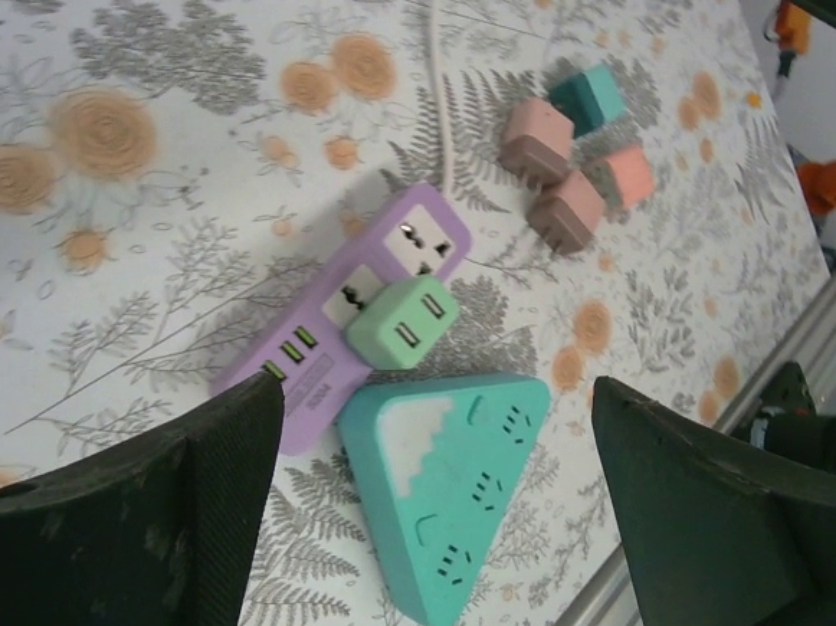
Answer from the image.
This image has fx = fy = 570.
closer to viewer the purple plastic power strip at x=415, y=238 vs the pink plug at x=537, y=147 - the purple plastic power strip
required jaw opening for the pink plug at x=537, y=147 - 1.8in
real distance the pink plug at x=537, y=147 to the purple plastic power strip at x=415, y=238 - 4.8in
